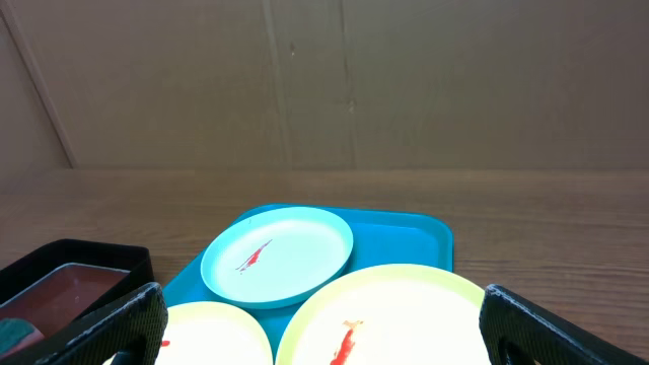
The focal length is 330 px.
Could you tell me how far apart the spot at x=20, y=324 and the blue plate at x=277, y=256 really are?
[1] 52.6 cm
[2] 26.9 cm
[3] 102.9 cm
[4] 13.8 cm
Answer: 2
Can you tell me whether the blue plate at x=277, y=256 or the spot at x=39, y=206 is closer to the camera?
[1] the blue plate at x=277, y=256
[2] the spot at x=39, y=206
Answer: 1
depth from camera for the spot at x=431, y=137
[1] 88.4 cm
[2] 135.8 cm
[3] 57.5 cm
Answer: 3
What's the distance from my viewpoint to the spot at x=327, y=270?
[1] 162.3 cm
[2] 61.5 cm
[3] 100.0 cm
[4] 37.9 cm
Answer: 4
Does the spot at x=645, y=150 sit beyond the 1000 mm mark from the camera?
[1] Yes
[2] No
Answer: 2
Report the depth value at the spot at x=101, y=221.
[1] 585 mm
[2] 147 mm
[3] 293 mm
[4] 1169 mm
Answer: 1
